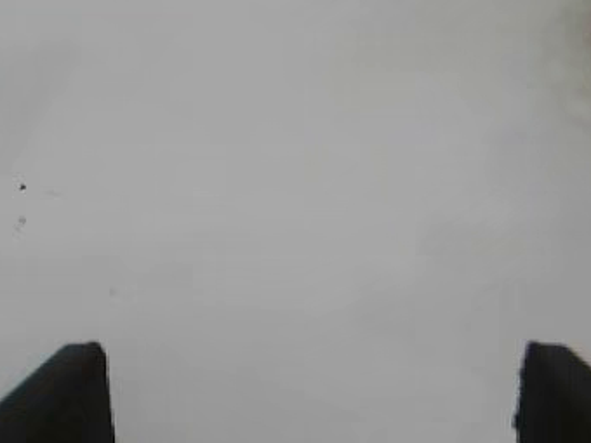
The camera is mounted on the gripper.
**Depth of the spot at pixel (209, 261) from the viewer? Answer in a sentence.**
The estimated depth of the spot at pixel (209, 261) from the camera is 0.406 m.

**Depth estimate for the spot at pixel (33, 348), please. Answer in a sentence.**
In camera coordinates, the spot at pixel (33, 348) has a depth of 0.382 m.

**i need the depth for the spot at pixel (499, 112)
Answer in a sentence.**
The camera is separated from the spot at pixel (499, 112) by 0.458 m.

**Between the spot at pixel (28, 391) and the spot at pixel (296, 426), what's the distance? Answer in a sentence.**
Going straight from the spot at pixel (28, 391) to the spot at pixel (296, 426) covers 0.268 m.

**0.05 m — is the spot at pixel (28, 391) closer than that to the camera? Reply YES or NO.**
NO

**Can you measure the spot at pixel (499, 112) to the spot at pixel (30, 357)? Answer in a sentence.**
As the crow flies, the spot at pixel (499, 112) to the spot at pixel (30, 357) is 0.255 m.

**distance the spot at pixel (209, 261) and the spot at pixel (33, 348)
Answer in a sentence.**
The distance separating the spot at pixel (209, 261) and the spot at pixel (33, 348) is roughly 0.083 m.

